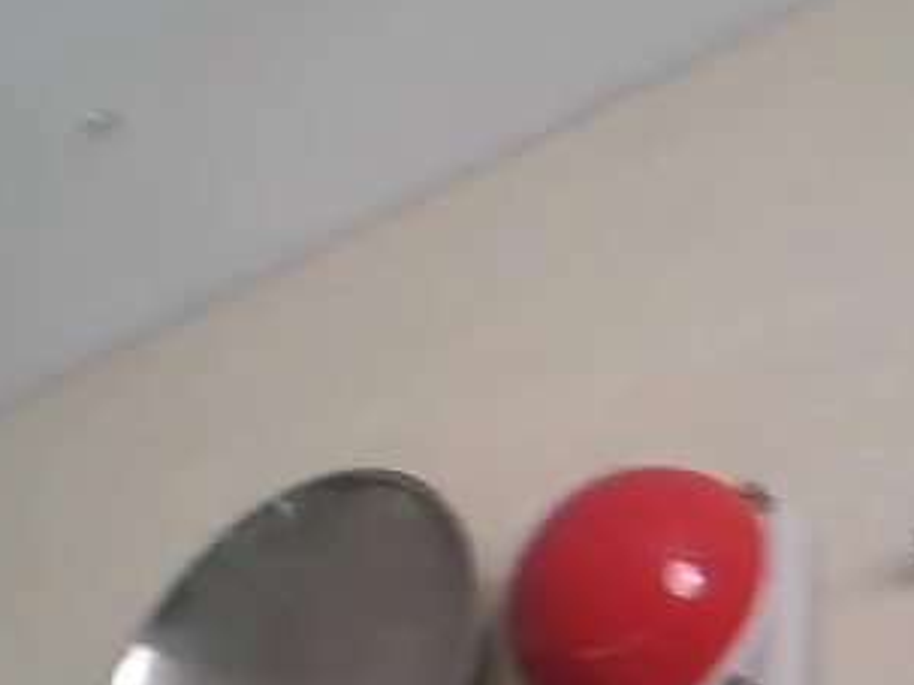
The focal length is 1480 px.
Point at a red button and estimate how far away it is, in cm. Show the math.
Location: (637, 583)
Edge pixels: (539, 533), (725, 657)
Size in the image = √((725 − 539)² + (657 − 533)²) = 224 px
True size ≈ 7.0 cm
Distance = focal length × true size / size in the image = 1480 × 7.0 / 224 = 46.2 cm
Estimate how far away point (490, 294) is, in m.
0.67
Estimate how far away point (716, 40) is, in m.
0.66
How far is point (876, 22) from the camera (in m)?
0.61
